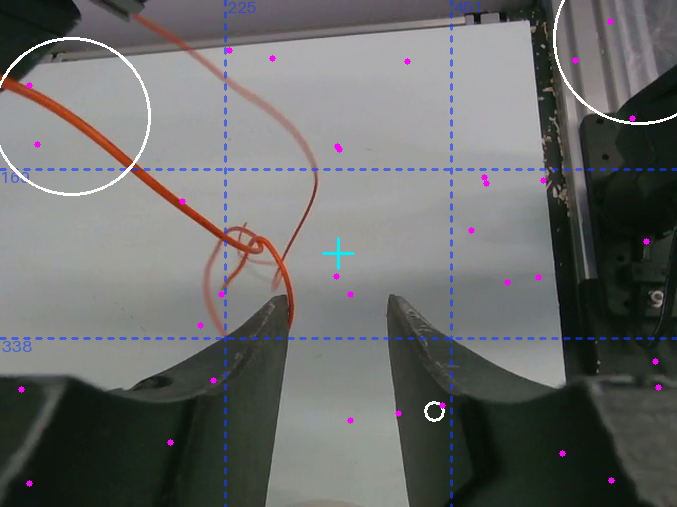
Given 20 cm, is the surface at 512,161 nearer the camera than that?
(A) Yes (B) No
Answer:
B
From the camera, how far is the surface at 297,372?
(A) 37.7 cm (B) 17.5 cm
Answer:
A
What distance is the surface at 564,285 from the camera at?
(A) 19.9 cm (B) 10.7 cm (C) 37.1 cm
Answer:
C
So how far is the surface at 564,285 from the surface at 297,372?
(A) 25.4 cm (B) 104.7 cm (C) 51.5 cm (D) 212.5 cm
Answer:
A
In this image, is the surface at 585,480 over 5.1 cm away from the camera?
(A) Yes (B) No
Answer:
B
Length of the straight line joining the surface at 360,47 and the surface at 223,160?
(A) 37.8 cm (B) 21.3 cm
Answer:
B
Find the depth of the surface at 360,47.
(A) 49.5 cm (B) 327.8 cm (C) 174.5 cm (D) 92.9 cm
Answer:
A
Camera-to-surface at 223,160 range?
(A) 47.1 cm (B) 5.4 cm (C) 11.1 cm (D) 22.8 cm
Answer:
A
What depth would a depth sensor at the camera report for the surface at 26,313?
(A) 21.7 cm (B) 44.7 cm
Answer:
B
